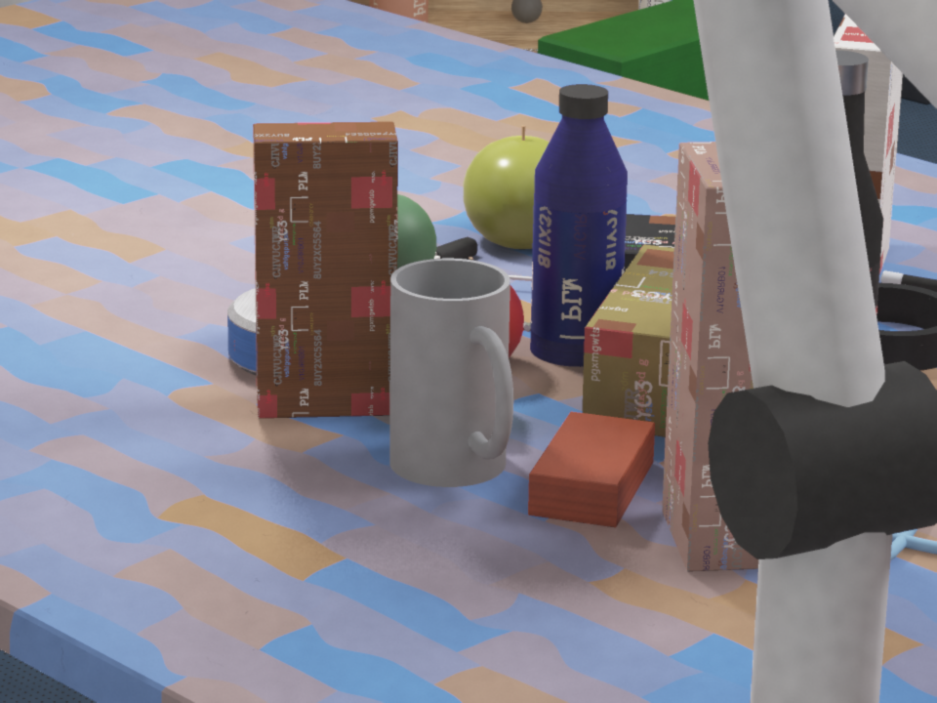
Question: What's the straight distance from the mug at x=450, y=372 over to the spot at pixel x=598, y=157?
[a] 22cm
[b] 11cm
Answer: a

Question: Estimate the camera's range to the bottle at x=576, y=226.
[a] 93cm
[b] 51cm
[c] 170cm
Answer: c

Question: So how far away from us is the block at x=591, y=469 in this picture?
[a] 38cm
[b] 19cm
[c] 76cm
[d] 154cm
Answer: d

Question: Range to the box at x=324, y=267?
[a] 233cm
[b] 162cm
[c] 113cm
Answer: b

